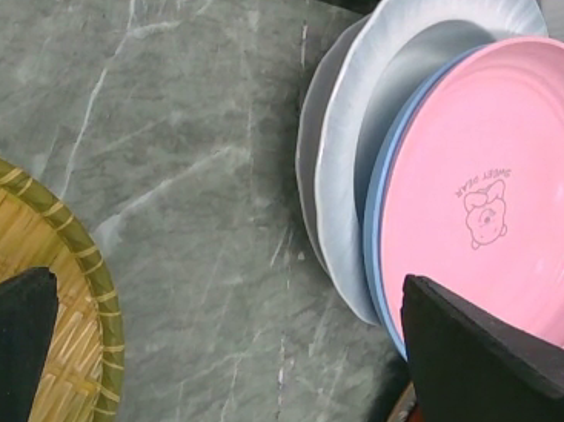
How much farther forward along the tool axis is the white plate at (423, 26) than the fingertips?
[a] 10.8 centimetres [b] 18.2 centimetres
b

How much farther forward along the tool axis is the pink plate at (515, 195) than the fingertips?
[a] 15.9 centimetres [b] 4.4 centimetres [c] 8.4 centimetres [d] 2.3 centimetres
a

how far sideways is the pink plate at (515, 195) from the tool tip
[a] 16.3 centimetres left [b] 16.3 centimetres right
b

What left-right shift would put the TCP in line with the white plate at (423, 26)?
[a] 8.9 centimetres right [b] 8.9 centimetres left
a

